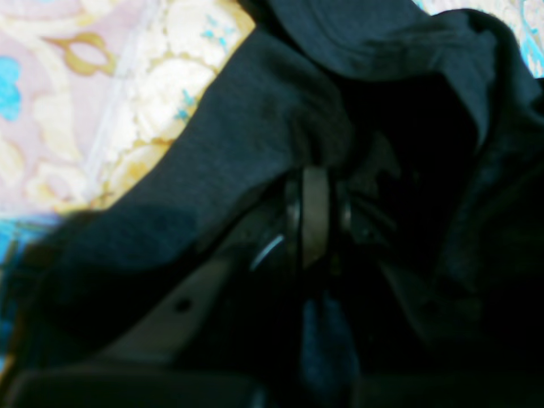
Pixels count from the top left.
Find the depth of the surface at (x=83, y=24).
approximately 87 mm
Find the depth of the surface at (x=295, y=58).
approximately 110 mm
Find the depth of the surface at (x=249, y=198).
approximately 102 mm
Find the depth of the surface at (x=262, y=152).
approximately 105 mm
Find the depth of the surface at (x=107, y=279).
approximately 84 mm
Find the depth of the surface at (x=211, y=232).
approximately 96 mm
